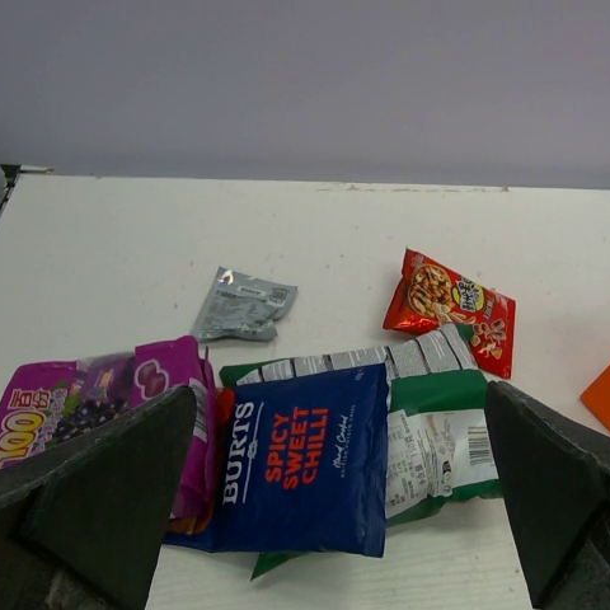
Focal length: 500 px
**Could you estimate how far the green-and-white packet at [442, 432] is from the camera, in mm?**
Approximately 391 mm

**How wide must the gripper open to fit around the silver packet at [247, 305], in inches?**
Approximately 3.2 in

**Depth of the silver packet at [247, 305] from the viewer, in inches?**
Approximately 20.1 in

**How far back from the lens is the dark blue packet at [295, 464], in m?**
Approximately 0.352 m

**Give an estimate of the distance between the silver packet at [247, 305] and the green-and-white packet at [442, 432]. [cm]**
Approximately 24.2 cm

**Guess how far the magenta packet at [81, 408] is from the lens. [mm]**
Approximately 367 mm

